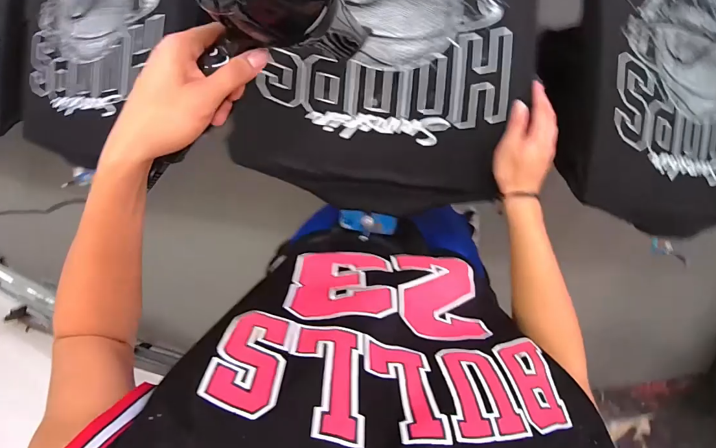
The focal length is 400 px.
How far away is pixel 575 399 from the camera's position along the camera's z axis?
0.259 meters

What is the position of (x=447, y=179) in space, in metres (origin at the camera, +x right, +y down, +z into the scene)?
(0.122, -0.058, 0.530)

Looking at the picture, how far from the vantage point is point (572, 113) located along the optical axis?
51.6 cm

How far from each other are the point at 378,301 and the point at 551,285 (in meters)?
0.221

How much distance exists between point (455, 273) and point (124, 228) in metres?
0.329

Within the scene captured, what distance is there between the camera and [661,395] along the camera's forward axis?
147.1 centimetres

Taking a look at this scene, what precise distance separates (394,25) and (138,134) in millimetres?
359

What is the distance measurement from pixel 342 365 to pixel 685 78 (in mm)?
625

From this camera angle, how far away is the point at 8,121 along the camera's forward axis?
1.960ft

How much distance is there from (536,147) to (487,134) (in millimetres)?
73

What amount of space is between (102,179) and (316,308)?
0.198 m

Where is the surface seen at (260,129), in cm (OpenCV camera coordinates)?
(-13.5, -12.9, 53.1)

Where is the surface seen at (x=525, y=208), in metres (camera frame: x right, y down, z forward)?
(0.204, -0.014, 0.456)

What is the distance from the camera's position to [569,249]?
1328mm

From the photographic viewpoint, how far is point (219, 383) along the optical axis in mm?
224

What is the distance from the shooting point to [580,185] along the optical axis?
50.6 centimetres

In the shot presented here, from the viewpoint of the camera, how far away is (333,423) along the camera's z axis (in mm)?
205

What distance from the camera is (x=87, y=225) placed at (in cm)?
26.5
